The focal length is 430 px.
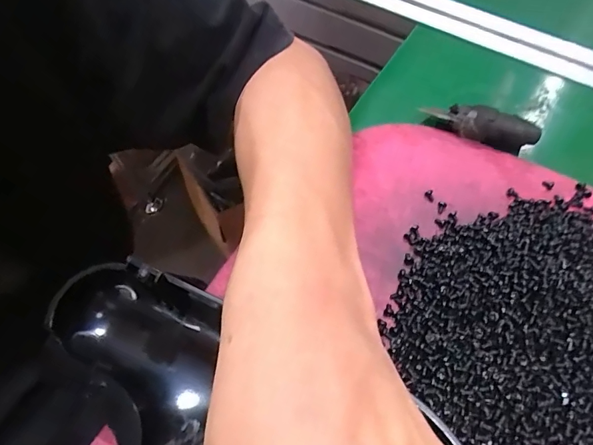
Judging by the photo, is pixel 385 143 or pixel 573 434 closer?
pixel 573 434

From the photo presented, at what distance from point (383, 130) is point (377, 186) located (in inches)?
1.70

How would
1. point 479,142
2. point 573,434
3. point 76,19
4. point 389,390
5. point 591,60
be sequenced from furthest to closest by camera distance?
point 591,60, point 479,142, point 76,19, point 573,434, point 389,390

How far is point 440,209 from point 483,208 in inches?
0.97

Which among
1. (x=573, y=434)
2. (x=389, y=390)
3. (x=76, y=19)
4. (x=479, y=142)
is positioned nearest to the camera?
(x=389, y=390)

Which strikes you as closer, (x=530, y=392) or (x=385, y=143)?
(x=530, y=392)

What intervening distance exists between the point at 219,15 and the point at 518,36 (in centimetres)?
23.2

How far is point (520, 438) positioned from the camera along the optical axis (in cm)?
18.0

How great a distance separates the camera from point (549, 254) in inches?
8.32

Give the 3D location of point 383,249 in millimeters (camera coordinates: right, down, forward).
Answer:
(48, 15, 234)

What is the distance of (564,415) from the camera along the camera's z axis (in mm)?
182

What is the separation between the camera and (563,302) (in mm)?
193

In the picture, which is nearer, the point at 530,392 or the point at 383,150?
the point at 530,392

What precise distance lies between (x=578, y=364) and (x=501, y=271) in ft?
0.170

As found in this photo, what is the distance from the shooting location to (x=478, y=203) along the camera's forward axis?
0.241m

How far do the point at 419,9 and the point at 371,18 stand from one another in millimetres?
41

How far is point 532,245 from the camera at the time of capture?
0.216 metres

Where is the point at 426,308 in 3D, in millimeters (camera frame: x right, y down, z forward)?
(65, 43, 211)

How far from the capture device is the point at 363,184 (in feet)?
0.835

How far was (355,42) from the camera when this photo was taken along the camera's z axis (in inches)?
15.93

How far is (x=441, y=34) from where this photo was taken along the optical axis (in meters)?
0.332

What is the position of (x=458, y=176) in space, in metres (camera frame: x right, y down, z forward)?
(0.097, -0.028, 0.253)

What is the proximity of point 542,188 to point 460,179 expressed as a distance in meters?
0.048
